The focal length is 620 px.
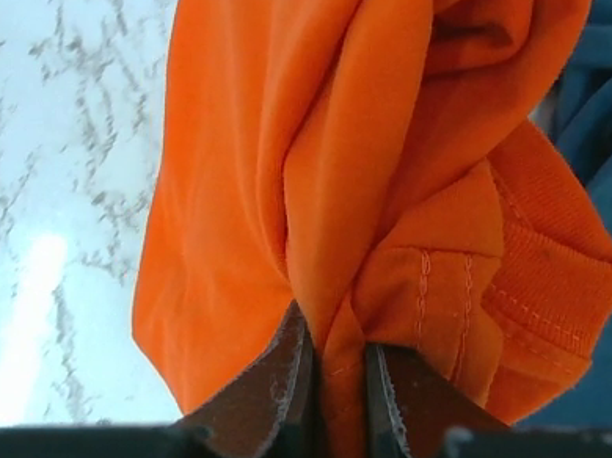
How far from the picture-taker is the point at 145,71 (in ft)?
0.97

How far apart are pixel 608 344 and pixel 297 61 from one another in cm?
24.3

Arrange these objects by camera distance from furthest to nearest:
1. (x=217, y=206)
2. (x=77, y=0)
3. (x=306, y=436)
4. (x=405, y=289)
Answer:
(x=77, y=0)
(x=217, y=206)
(x=405, y=289)
(x=306, y=436)

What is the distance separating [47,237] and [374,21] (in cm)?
23.4

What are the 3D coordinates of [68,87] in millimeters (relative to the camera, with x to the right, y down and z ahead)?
(-111, -67, 296)

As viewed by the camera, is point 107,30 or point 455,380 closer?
point 455,380

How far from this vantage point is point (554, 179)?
0.13 meters

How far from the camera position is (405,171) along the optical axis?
0.12 metres

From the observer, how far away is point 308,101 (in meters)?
0.13

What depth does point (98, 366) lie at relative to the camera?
301 millimetres

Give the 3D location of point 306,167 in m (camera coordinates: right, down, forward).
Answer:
(0.000, -0.013, 0.126)

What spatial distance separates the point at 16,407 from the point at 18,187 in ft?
0.34

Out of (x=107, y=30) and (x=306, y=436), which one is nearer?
(x=306, y=436)

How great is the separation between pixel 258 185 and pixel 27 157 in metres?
0.20

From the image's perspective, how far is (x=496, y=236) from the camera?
120mm

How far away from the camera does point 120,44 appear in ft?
0.97

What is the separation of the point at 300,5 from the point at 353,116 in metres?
0.03

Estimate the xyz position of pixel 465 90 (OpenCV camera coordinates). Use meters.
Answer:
(0.032, -0.028, 0.121)

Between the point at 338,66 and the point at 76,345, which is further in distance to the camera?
the point at 76,345

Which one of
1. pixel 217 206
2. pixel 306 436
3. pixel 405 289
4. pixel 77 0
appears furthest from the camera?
pixel 77 0

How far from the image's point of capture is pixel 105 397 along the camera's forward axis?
0.991 feet

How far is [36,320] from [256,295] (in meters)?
0.18

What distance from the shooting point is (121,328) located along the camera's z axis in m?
0.30
